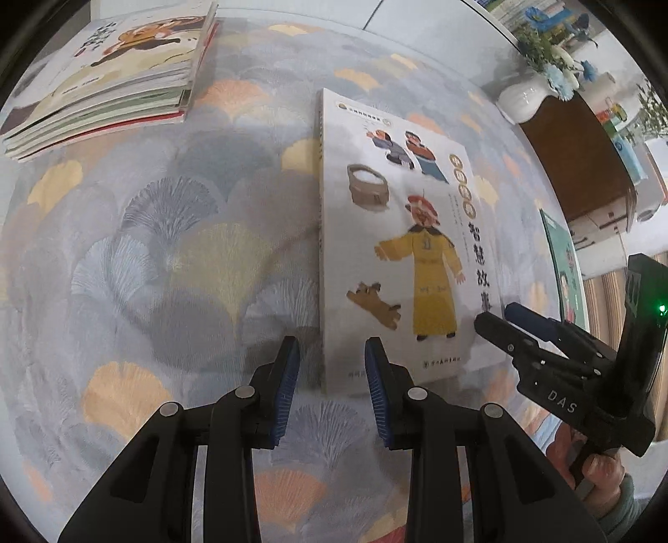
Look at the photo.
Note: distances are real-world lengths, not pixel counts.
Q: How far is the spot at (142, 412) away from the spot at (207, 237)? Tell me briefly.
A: Estimated: 9.4 cm.
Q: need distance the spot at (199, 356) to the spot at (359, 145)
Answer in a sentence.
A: That's roughly 17.3 cm.
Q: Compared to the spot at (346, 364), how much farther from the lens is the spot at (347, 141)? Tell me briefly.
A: by 4.1 cm
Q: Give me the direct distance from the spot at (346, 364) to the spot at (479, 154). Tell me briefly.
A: Best guess: 29.8 cm.
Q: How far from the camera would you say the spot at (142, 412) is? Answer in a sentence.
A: The camera is 8.4 cm from the spot at (142, 412).
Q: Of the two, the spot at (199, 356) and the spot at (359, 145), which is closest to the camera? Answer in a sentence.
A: It looks like the spot at (199, 356) is nearer.
